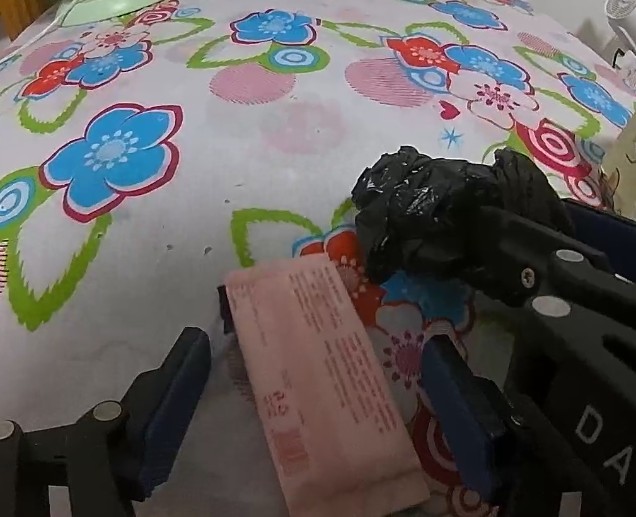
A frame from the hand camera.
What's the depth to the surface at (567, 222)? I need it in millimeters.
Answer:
113 mm
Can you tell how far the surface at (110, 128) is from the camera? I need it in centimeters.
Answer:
19.5 cm
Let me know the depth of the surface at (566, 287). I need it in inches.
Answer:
2.7 in
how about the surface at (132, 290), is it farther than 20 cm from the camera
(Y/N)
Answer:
N
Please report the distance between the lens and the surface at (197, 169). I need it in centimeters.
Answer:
17.5 cm
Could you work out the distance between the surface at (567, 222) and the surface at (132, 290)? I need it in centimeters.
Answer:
16.1 cm
